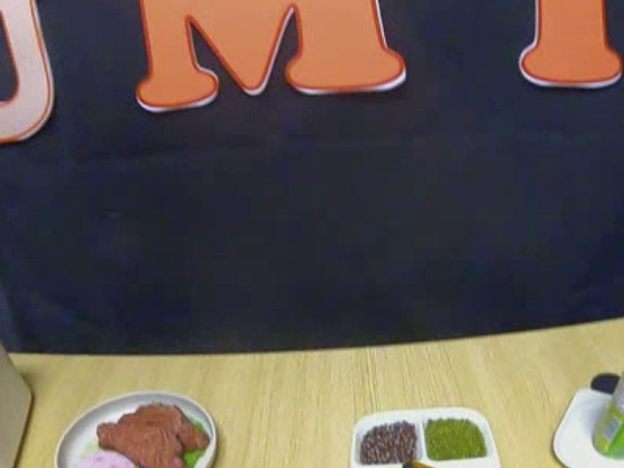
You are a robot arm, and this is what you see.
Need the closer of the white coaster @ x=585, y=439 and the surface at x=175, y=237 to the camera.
the white coaster @ x=585, y=439
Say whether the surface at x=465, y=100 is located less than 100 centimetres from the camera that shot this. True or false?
true
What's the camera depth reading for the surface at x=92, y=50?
61.0 centimetres
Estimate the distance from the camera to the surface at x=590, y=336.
62.8 centimetres
